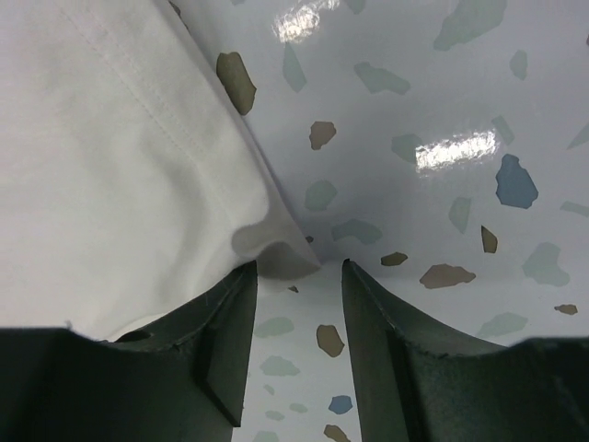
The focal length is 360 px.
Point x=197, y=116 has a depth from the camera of 0.127m.
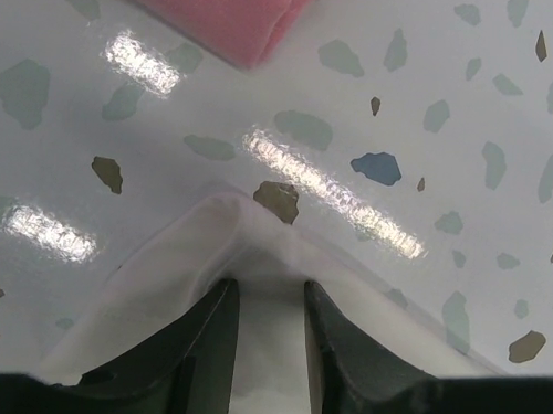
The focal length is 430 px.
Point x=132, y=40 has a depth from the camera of 0.132m.
